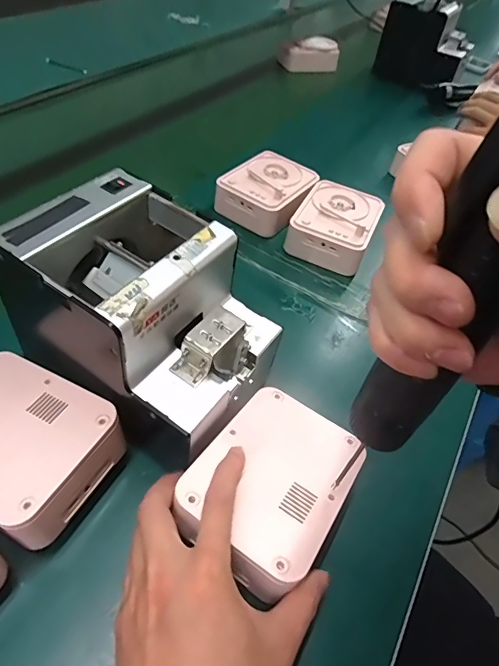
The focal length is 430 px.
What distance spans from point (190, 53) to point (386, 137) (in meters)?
0.513

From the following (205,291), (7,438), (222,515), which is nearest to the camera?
(222,515)

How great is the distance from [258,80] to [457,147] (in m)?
1.025

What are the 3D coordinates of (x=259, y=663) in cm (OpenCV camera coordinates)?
(0.5, 17.2, 22.5)

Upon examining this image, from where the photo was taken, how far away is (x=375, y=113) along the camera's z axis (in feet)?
3.212

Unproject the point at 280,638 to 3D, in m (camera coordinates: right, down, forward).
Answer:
(0.017, 0.169, 0.241)

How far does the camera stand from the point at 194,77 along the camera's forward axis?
3.544ft

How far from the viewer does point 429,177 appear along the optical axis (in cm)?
15.0

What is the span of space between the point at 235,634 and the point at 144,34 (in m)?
1.425

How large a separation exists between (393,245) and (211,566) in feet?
0.626

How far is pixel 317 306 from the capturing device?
19.35 inches

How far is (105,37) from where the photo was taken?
3.838 feet

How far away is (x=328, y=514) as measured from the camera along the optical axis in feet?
0.951

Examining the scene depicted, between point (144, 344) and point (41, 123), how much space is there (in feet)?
2.239

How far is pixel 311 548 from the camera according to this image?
0.271m

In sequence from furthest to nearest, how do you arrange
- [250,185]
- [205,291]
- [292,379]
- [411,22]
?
[411,22] → [250,185] → [292,379] → [205,291]

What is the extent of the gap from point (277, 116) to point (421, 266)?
1.012 metres

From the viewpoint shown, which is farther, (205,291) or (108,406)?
(205,291)

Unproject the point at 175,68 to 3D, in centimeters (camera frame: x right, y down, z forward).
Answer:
(-17.5, -62.8, 103.1)

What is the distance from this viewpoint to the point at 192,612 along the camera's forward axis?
8.72 inches

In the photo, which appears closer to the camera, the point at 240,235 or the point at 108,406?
the point at 108,406

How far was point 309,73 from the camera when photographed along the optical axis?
1010 mm

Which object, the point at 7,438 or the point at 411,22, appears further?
the point at 411,22
